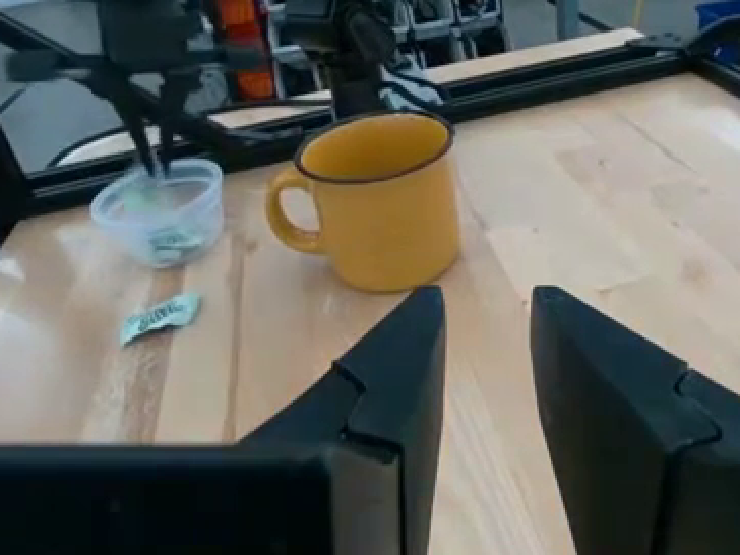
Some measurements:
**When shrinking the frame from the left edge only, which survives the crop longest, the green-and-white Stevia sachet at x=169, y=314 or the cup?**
The cup

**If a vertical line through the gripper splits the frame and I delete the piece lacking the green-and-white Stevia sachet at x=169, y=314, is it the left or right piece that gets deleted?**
Right

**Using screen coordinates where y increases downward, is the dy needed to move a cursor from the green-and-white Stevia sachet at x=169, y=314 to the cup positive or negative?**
Negative

